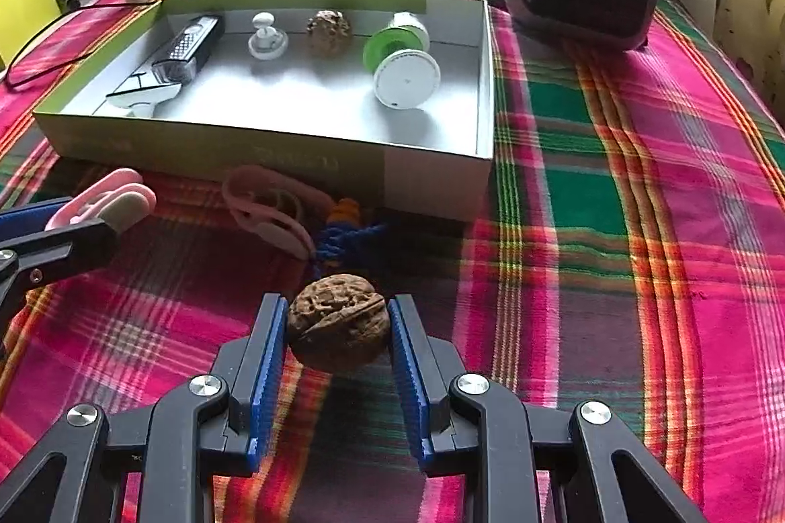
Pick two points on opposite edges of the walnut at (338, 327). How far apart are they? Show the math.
Physical span ~ 2.8 cm
Endpoints: (338, 274), (338, 372)
Span in pixels = 372 - 274 = 98 px
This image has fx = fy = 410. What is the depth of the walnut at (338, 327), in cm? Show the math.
Depth = focal length * physical span / span in pixels = 410 * 2.8 / 98 = 11.7 cm
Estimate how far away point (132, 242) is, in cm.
16.9
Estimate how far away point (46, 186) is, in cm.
20.1
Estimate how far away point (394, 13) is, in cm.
24.1
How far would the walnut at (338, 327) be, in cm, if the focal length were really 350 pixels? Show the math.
Depth = focal length * physical span / span in pixels = 350 * 2.8 / 98 = 10.0 cm
